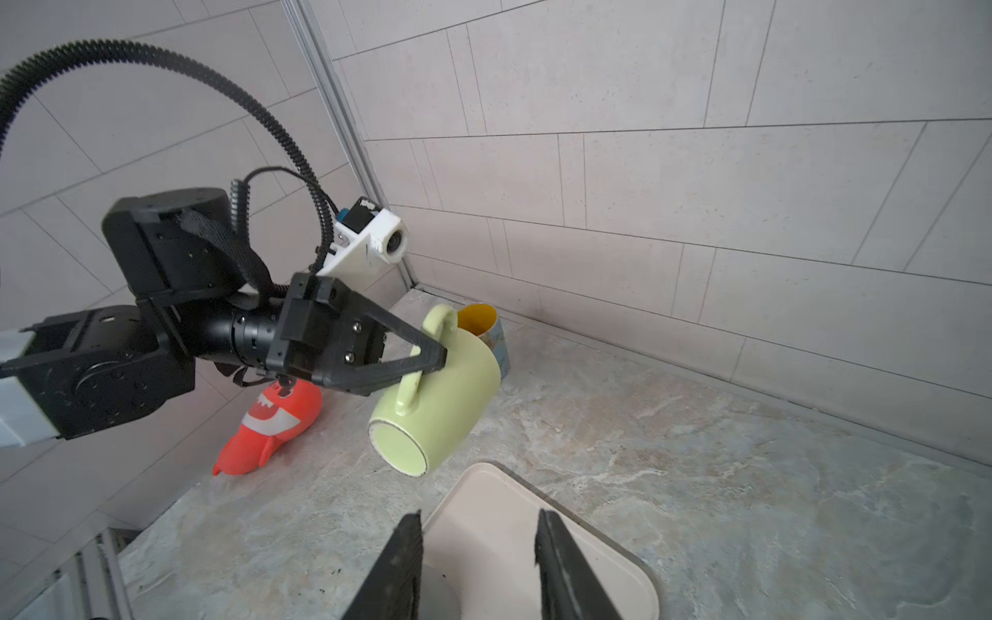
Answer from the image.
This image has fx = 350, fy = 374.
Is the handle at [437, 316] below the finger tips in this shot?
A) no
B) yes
A
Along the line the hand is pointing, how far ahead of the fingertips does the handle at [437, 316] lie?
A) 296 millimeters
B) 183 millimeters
B
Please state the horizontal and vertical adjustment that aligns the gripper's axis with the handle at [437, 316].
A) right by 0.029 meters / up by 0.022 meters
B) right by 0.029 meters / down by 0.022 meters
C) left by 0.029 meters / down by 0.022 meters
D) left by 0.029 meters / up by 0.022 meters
C
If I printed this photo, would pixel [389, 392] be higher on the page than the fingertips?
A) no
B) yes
B
